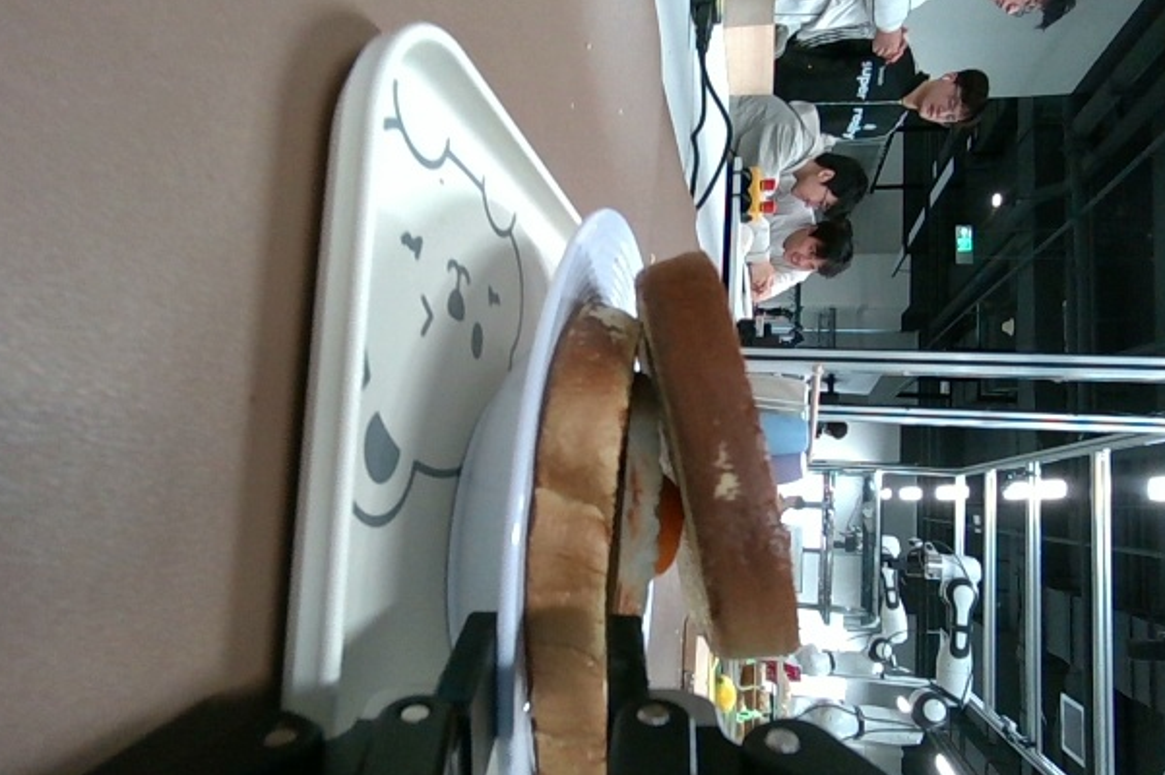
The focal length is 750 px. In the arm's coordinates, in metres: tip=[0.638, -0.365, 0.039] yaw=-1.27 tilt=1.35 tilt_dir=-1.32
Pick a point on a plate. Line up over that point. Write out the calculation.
Plate: pixel (599, 266)
Where the gripper would land: (556, 683)
Gap right in the image ≈ 0.074 m
Gap up in the image ≈ 0.092 m
Image right, in the arm's axes = (cos(yaw), sin(yaw)) = (cos(-1.27), sin(-1.27)) = (0.296, -0.955)
Image up, in the arm's axes = (-sin(yaw), cos(yaw)) = (0.955, 0.296)
Move = gap right * image right + gap up * image up = 0.074 * (0.296, -0.955) + 0.092 * (0.955, 0.296) = (0.110, -0.043) m
Goal = tip + move = (0.638, -0.365) + (0.110, -0.043) = (0.748, -0.408) m
Length of the move = sqrt(0.110^2 + (-0.043)^2) = 0.118 m
Already lined up (within 0.02 m)? 0.118 >= 0.02, so no
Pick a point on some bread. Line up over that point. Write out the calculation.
Bread: pixel (737, 541)
Where the gripper would land: (556, 683)
Gap right in the image ≈ 0.023 m
Gap up in the image ≈ 0.026 m
Image right, in the arm's axes = (cos(yaw), sin(yaw)) = (cos(-1.27), sin(-1.27)) = (0.296, -0.955)
Image up, in the arm's axes = (-sin(yaw), cos(yaw)) = (0.955, 0.296)
Move = gap right * image right + gap up * image up = 0.023 * (0.296, -0.955) + 0.026 * (0.955, 0.296) = (0.032, -0.014) m
Goal = tip + move = (0.638, -0.365) + (0.032, -0.014) = (0.670, -0.379) m
Length of the move = sqrt(0.032^2 + (-0.014)^2) = 0.035 m
Already lined up (within 0.02 m)? 0.035 >= 0.02, so no
